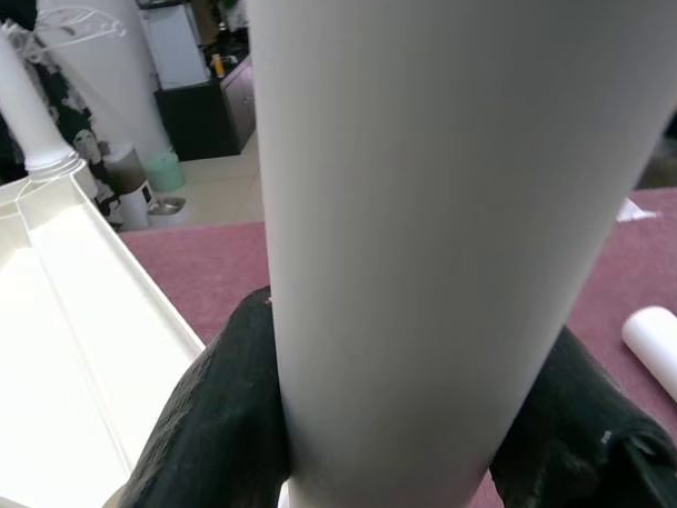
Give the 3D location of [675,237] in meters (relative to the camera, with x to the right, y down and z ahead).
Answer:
(0.253, -0.013, 0.336)

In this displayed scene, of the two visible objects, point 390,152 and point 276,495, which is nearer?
point 390,152

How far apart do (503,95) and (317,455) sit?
0.051 meters

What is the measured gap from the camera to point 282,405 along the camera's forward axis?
0.063 metres

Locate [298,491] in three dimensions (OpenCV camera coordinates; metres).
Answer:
(-0.006, 0.039, 0.072)

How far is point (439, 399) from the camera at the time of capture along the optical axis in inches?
2.08

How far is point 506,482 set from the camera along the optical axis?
0.063 meters

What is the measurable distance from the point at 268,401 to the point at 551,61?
0.048 metres

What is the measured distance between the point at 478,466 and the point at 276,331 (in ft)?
0.115

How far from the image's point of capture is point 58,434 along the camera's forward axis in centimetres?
21.6

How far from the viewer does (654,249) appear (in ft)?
1.076

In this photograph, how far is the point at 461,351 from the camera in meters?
0.050

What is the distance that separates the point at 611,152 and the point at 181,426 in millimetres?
54

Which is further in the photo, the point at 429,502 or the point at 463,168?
the point at 429,502

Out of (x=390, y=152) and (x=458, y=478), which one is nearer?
(x=390, y=152)

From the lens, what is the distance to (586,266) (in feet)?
0.166

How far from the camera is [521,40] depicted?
34mm

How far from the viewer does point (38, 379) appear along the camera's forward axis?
0.243m

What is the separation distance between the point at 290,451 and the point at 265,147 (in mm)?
45

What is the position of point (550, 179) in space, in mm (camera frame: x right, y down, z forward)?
(19, -7, 40)
